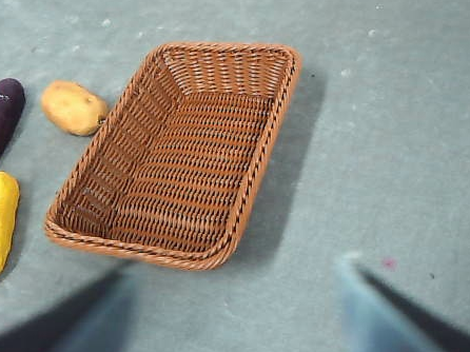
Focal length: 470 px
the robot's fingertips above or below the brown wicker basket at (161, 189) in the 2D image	below
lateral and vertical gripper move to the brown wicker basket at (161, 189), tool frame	left by 9.2 centimetres and down by 12.3 centimetres
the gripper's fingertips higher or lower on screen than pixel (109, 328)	higher
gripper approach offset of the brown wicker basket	35.3 centimetres
